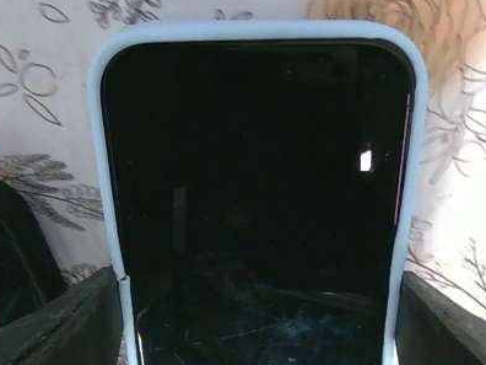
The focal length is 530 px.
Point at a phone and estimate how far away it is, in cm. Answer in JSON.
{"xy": [258, 114], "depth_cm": 11.8}
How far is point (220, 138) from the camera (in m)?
0.121
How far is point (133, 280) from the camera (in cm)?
13.7
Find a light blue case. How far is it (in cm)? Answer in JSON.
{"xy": [157, 31], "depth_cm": 11.2}
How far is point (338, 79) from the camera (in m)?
0.115
